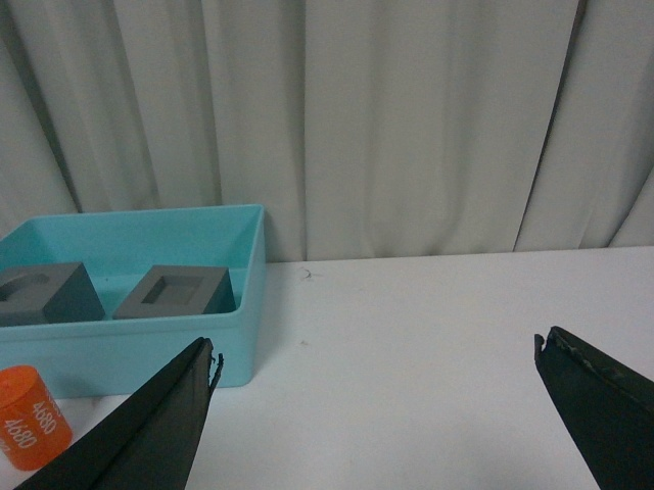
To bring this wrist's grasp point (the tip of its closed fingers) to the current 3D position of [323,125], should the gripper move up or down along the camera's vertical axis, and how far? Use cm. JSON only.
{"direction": "up", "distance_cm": 17.5}

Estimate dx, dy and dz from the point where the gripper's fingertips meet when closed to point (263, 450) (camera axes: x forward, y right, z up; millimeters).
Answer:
(257, -65, -155)

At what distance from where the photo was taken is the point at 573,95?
1.602ft

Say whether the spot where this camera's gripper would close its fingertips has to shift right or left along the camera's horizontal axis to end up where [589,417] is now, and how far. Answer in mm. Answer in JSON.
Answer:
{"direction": "right", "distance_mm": 47}

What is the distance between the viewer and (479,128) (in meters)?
0.52

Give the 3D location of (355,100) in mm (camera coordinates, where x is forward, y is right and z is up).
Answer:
(483, 33, 178)

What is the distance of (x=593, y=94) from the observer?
1.594ft

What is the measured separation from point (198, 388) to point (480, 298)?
1.650ft

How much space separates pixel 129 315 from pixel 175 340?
0.06 metres

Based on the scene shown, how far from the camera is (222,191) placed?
0.55m

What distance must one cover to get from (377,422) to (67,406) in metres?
0.30

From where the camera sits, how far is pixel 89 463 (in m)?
0.06

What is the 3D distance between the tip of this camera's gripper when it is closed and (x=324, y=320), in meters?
0.41

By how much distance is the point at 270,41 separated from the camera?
45.4 cm

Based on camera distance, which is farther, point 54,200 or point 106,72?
point 54,200

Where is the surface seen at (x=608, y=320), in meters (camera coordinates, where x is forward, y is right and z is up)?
(0.496, 0.346, -0.087)

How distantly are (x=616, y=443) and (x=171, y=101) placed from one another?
20.27 inches

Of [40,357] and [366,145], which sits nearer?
[40,357]

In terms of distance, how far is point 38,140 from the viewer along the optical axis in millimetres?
506

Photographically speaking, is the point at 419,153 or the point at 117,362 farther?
the point at 419,153

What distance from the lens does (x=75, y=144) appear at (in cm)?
52.1

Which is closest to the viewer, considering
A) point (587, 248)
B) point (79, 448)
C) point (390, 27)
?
point (79, 448)

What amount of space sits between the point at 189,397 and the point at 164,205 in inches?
20.68

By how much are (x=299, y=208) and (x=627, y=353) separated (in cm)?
43.1

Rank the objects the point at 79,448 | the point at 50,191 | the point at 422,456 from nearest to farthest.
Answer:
the point at 79,448 → the point at 422,456 → the point at 50,191

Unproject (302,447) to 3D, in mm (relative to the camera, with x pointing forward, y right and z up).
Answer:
(359, -22, -176)

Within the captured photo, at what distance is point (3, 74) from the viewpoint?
1.508 feet
